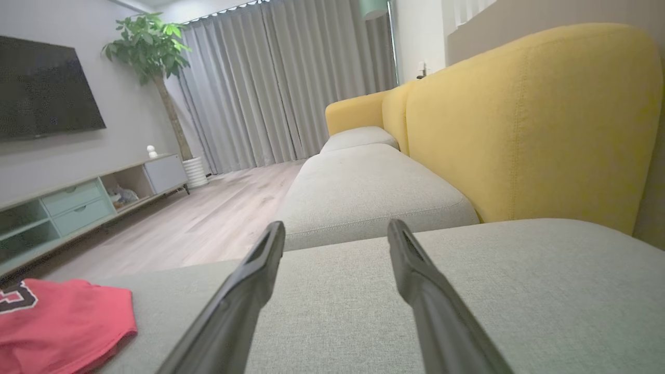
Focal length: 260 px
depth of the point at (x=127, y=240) About 1.88 metres
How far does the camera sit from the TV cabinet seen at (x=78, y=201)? About 1.78 metres
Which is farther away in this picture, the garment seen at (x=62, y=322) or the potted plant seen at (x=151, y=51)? The potted plant
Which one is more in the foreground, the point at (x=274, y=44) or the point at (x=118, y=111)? The point at (x=118, y=111)
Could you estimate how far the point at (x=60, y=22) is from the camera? About 2.05 metres
